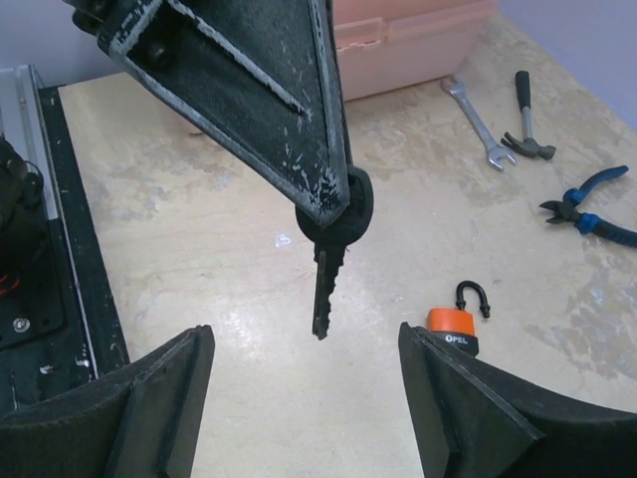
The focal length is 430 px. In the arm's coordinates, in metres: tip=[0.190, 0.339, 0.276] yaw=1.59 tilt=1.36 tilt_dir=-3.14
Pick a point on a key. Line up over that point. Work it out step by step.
Key: pixel (343, 231)
Going straight down, the gripper lands at: (293, 432)
Offset right in the image ≈ 0.011 m
Offset up in the image ≈ 0.025 m
Image right, in the arm's axes = (cos(yaw), sin(yaw)) = (cos(1.59), sin(1.59)) = (-0.019, 1.000)
Image up, in the arm's axes = (-sin(yaw), cos(yaw)) = (-1.000, -0.019)
Move = offset right * image right + offset up * image up = 0.011 * (-0.019, 1.000) + 0.025 * (-1.000, -0.019) = (-0.025, 0.011) m
Target = tip + move = (0.190, 0.339) + (-0.025, 0.011) = (0.165, 0.350) m
Length of the move = sqrt((-0.025)^2 + 0.011^2) = 0.027 m
Lined up before the move (within 0.02 m)? 0.027 >= 0.02, so no
